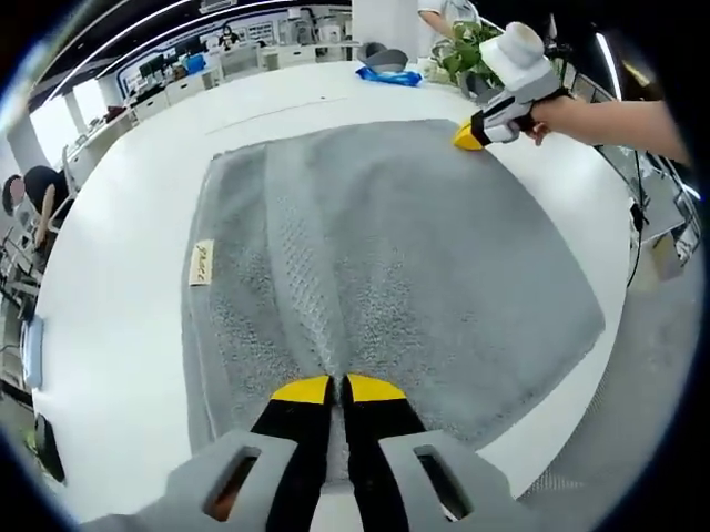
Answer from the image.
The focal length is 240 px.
What's the distance from my viewpoint to the grey towel at pixel (376, 244), in centimeters? Round it.
Answer: 16 cm
I want to know how far the small cream label at pixel (201, 264) is from the camera. In centimeters, please. Round it.
Answer: 15 cm
How far back from the lens is the point at (221, 100), in centimeters? Round it.
Answer: 44 cm
How far away from the viewer does the point at (287, 263) sit, in centimeters? Round it.
Answer: 15 cm
Which is closest to the camera between the point at (202, 267) and the point at (538, 343)?
Answer: the point at (538, 343)
Which is more close to camera, the point at (446, 120) or the point at (292, 242)?
Answer: the point at (292, 242)
